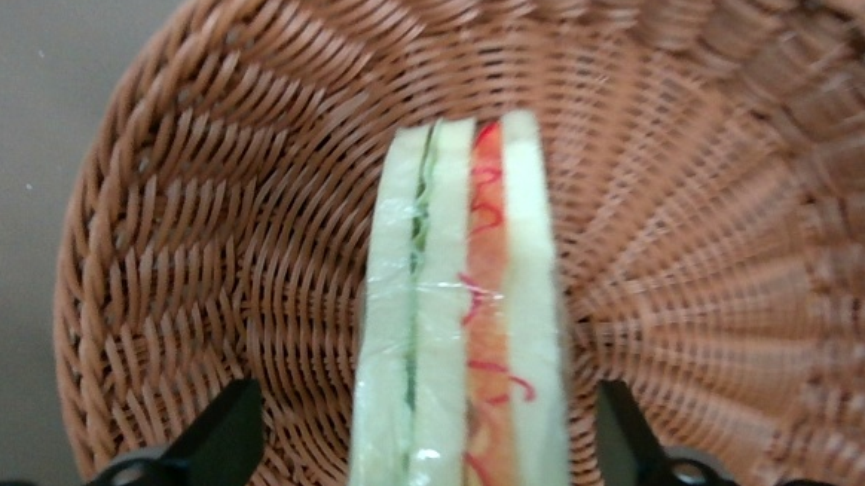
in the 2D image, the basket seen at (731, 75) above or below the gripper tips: above
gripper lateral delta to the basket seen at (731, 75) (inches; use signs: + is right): 3.8
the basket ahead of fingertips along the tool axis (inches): 1.7
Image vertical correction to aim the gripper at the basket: up
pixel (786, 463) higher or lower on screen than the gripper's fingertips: lower
